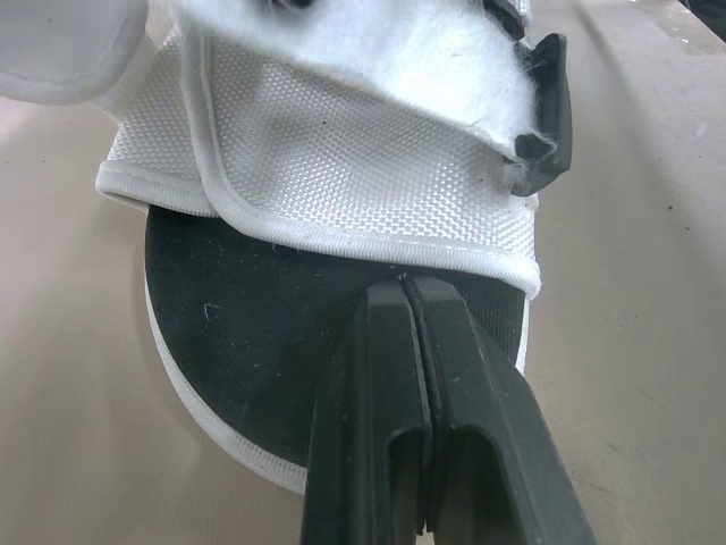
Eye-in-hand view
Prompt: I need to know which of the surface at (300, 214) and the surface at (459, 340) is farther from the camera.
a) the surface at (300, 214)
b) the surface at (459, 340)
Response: a) the surface at (300, 214)

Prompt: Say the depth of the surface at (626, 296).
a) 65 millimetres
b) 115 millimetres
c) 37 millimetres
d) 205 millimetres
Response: b) 115 millimetres

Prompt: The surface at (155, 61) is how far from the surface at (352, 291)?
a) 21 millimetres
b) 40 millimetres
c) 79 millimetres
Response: c) 79 millimetres

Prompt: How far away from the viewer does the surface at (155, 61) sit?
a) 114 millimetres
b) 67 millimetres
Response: a) 114 millimetres

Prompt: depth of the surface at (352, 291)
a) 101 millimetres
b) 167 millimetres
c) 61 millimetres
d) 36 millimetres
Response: a) 101 millimetres

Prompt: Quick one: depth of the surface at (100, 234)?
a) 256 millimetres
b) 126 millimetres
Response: b) 126 millimetres

